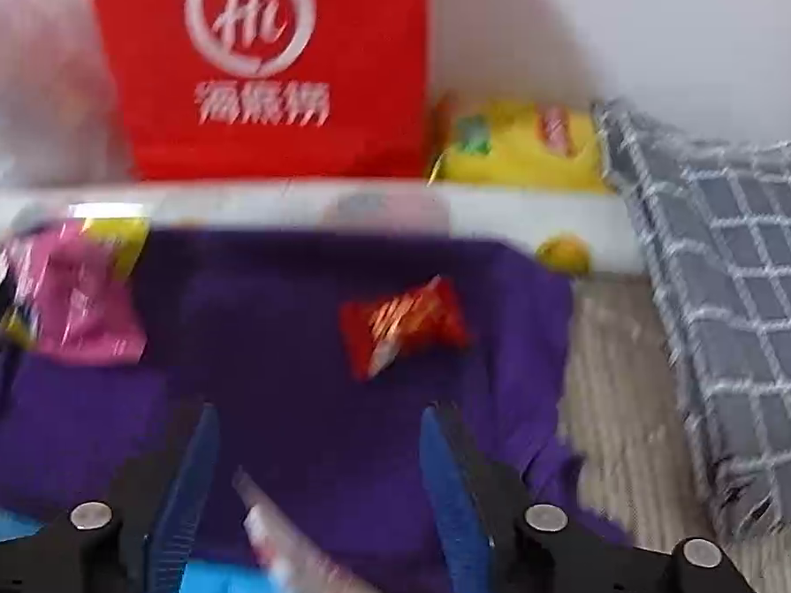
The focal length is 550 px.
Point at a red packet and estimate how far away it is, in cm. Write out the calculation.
Pixel: (406, 328)
Endpoints: (343, 345), (461, 311)
Size in pixels = √((461 - 343)² + (345 - 311)²) = 123 px
Actual size ≈ 6.9 cm
Depth = focal length · actual size / size in pixels = 550 · 6.9 / 123 = 30.9 cm
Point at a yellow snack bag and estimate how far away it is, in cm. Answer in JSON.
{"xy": [520, 151], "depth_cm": 37.4}
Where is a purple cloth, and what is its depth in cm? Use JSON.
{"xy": [308, 310], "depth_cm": 32.7}
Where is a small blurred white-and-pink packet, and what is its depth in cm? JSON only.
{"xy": [317, 584], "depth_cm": 14.0}
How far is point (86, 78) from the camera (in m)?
0.40
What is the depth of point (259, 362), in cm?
30.3
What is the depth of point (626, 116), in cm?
31.7
